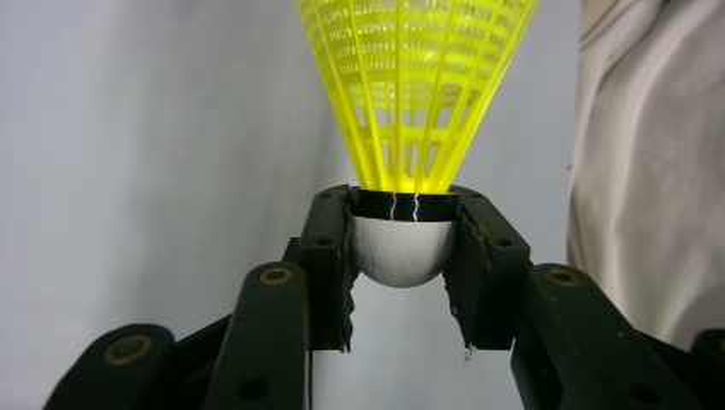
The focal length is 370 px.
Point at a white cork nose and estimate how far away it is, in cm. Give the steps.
Position in the image: (400, 248)
Endpoints: (400, 287), (403, 221)
Span in pixels = √((403 - 400)² + (287 - 221)²) = 66 px
Actual span ≈ 1.7 cm
Distance = focal length × actual span / span in pixels = 370 × 1.7 / 66 = 9.5 cm
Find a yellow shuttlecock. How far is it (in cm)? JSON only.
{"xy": [414, 55], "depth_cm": 7.6}
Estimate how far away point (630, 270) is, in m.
0.232
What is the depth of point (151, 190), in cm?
19.2
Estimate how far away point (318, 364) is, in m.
0.190
